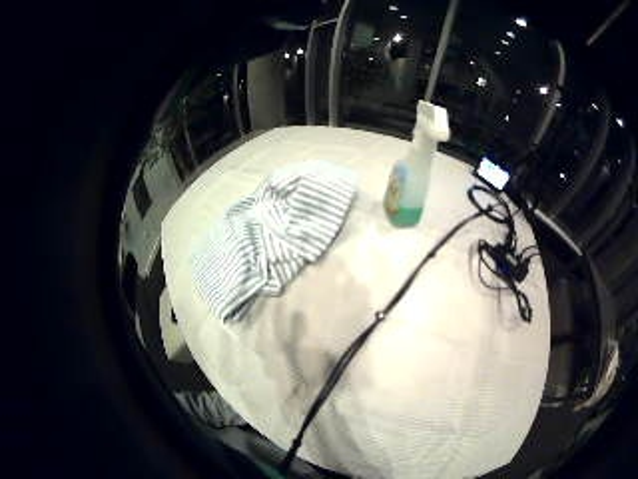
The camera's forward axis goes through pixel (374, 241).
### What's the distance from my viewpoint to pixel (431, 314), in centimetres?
roughly 21.9 cm

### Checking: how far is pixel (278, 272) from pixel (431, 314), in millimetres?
roughly 234 mm

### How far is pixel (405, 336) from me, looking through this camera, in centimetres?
roughly 19.9 cm

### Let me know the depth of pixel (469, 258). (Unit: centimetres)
roughly 27.9 cm

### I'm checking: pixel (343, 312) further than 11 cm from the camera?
yes

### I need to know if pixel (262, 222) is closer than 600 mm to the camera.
yes

